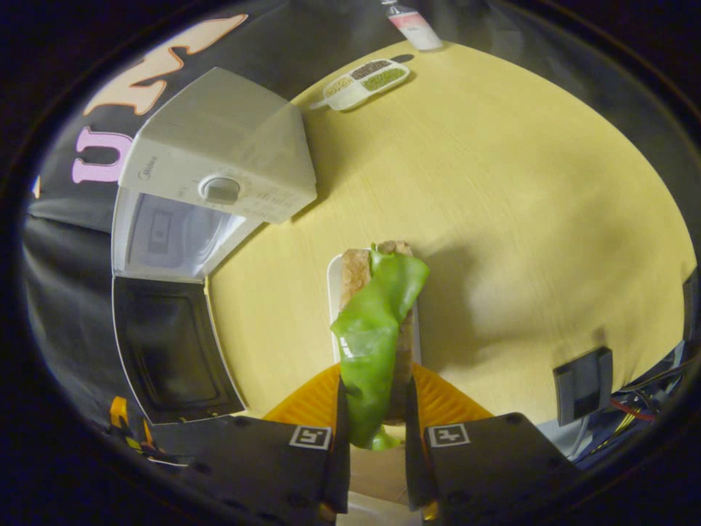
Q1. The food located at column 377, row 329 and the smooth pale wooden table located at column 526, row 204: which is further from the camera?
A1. smooth pale wooden table

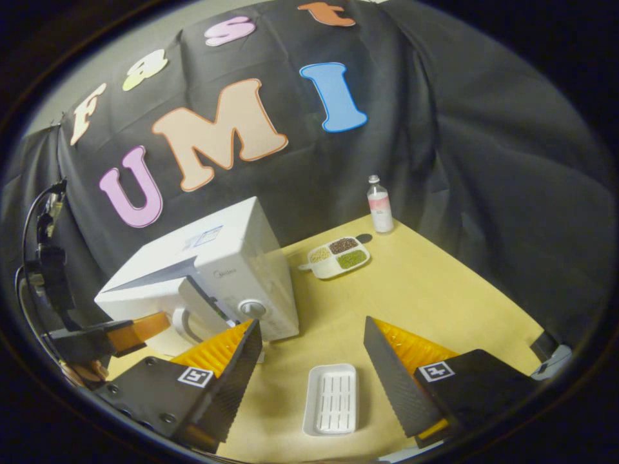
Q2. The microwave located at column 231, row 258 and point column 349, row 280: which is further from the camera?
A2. point column 349, row 280

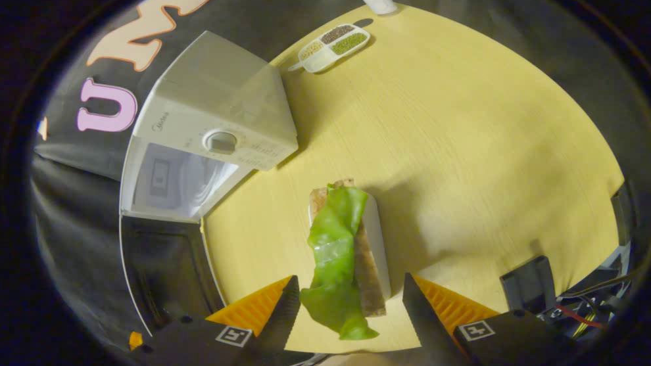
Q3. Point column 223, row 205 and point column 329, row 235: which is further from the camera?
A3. point column 223, row 205

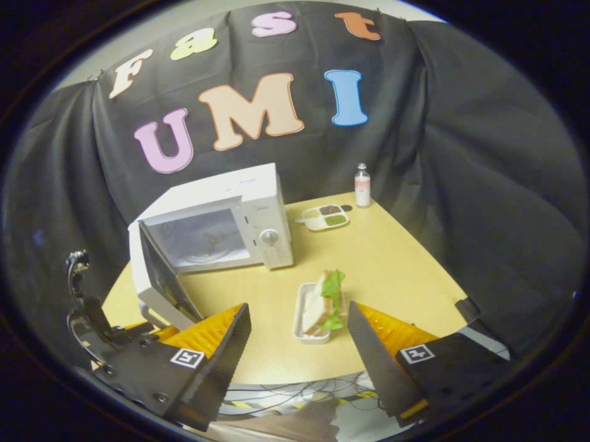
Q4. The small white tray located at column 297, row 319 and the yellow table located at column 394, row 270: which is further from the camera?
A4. yellow table

